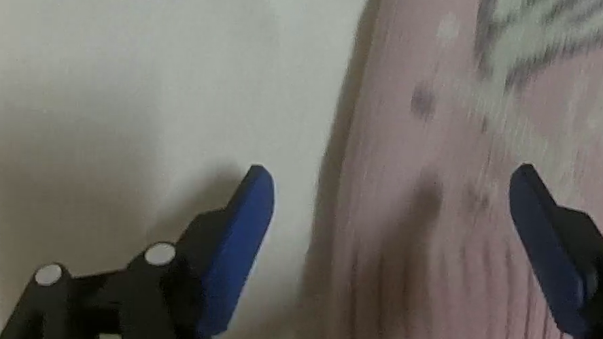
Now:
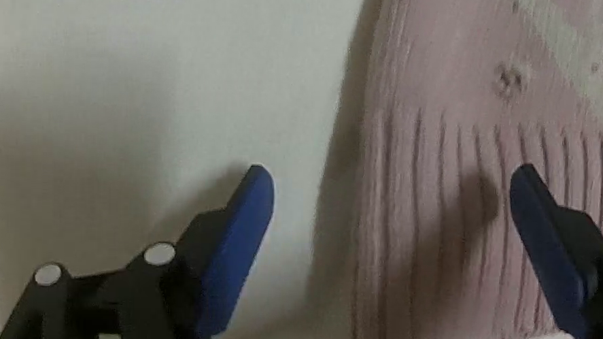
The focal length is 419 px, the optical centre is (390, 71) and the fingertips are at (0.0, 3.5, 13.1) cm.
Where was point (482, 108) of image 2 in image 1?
[448, 232]
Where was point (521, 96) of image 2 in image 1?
[488, 214]
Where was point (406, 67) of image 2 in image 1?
[372, 206]
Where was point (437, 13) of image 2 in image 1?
[403, 146]
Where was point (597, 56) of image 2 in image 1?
[568, 164]
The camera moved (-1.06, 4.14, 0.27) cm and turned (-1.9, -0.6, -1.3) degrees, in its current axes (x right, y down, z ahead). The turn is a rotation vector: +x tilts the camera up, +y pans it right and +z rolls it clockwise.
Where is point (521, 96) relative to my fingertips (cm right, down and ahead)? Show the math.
In image 1: (488, 214)
Lens distortion: too large to triangulate
Depth by eye ≈ 14.6 cm
Right of the camera = (x − centre x) × depth / focal length = (521 − 390) × 14.6 / 419 = 4.6 cm
Down from the camera = (y − centre y) × depth / focal length = (96 − 71) × 14.6 / 419 = 0.9 cm
Offset = (right, down, depth) − fingertips = (4.6, 0.9, 14.6) − (0.0, 3.5, 13.1) = (4.6, -2.6, 1.5) cm
Between the fingers? no
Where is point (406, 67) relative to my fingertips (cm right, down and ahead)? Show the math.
In image 1: (372, 206)
Lens distortion: small
Without the rotation = (372, 206) rotated by (1.9, 0.6, 1.3) degrees = (374, 190)
Disparity in y = 190 − 67 = 123 px
Pixels from centre = 190 − 71 = 119 px
Depth = (focal length × move down − pixels from centre × move ahead) / disparity = (419 × 4.14 − 119 × 0.27) / 123 = (1734.66 − 32.13) / 123 = 1702.53 / 123 = 13.8 cm
Right of the camera = (x − centre x) × depth / focal length = (406 − 390) × 13.8 / 419 = 0.5 cm
Down from the camera = (y − centre y) × depth / focal length = (67 − 71) × 13.8 / 419 = -0.1 cm
Offset = (right, down, depth) − fingertips = (0.5, -0.1, 13.8) − (0.0, 3.5, 13.1) = (0.5, -3.6, 0.7) cm
Between the fingers? no
